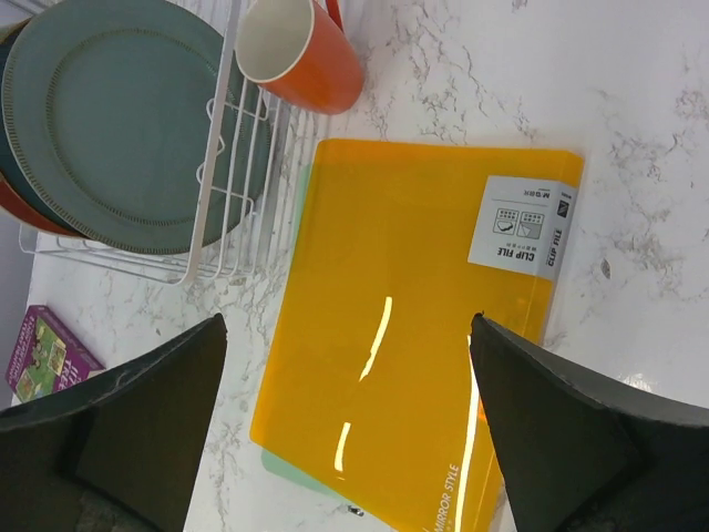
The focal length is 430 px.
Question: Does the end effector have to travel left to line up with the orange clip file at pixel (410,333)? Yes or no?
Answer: no

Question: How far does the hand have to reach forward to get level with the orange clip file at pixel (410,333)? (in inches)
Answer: I'd say 4.4 in.

